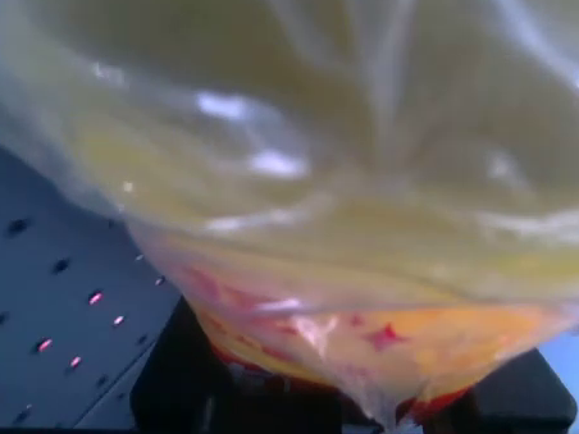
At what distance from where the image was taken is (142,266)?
18.0cm

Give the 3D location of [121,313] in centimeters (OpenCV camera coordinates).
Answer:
(-7.2, 4.1, 18.1)

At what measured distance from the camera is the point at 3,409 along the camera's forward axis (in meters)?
0.15

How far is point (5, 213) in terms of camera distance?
0.12m

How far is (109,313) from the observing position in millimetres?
176

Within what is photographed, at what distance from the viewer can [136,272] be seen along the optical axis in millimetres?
177

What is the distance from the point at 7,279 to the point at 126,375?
98mm

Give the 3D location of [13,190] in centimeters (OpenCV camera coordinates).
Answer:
(-7.8, -0.8, 11.9)

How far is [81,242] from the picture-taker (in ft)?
0.48

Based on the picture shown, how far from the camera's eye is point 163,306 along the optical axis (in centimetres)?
20.4

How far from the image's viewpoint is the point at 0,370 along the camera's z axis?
5.73 inches

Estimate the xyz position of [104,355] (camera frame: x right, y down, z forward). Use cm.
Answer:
(-8.1, 6.1, 18.6)

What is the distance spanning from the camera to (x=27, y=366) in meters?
0.15
